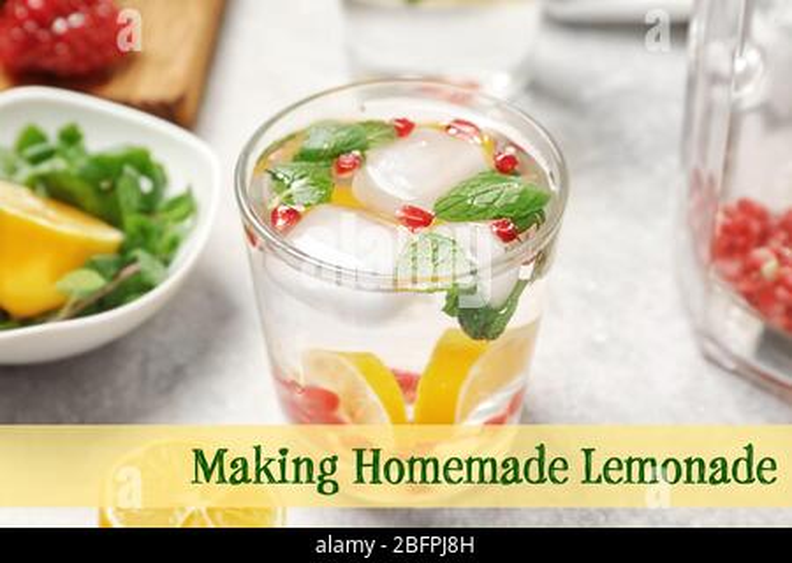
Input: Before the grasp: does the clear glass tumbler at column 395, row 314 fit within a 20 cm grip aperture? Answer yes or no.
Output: yes
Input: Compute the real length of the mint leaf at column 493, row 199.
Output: 2.9 cm
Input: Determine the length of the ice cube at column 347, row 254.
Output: 3.7 cm
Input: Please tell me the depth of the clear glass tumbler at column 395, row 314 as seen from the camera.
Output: 52.8 cm
